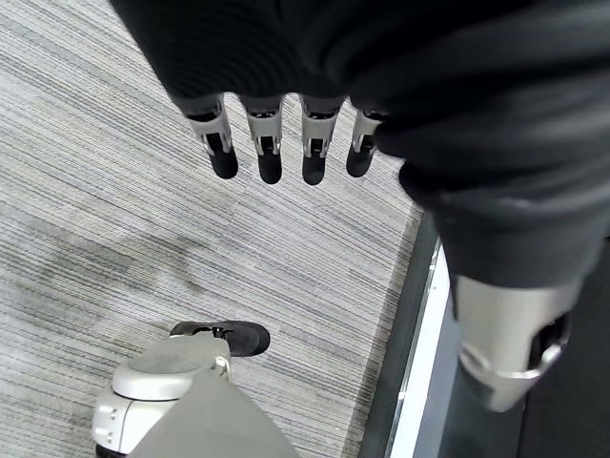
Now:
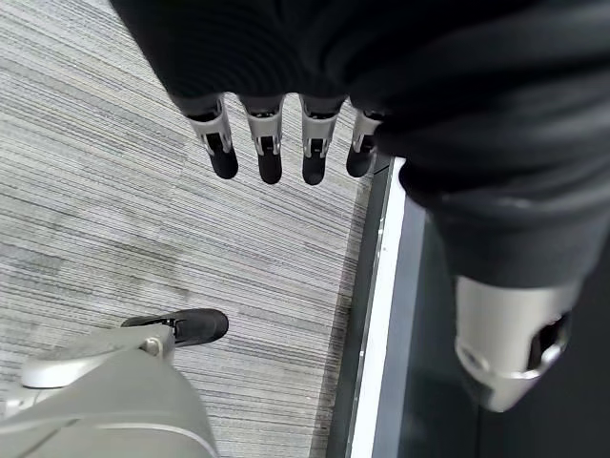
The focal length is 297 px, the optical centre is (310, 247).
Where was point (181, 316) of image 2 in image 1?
[228, 326]
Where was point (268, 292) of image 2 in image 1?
[310, 314]
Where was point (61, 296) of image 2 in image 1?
[125, 292]
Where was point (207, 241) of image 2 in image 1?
[259, 257]
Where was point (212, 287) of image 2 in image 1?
[258, 302]
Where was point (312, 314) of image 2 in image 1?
[349, 342]
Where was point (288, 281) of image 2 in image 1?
[330, 305]
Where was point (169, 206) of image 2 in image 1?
[230, 220]
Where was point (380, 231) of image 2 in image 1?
[432, 267]
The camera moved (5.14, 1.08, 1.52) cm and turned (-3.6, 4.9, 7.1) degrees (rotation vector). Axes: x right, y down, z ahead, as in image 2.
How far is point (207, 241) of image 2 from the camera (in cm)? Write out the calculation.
Same point in image 1: (259, 257)
Lens distortion: small
Without the rotation = (259, 257) rotated by (3.6, -4.9, -7.1) degrees = (233, 246)
Shift in x = 233 − 207 = 26 px
Pixels from centre = 233 − 310 = -77 px
Depth = (focal length × move right − pixels from centre × move ahead) ÷ shift = (297 × 5.14 − (-77) × 1.52) ÷ 26 = (1526.58 − (-117.04)) ÷ 26 = 1643.62 ÷ 26 = 63.2 cm
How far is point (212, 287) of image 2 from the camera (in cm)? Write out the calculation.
Same point in image 1: (258, 302)
Lens distortion: small
Without the rotation = (258, 302) rotated by (3.6, -4.9, -7.1) degrees = (238, 291)
Shift in x = 238 − 212 = 26 px
Pixels from centre = 238 − 310 = -72 px
Depth = (focal length × move right − pixels from centre × move ahead) ÷ shift = (297 × 5.14 − (-72) × 1.52) ÷ 26 = (1526.58 − (-109.44)) ÷ 26 = 1636.02 ÷ 26 = 62.9 cm
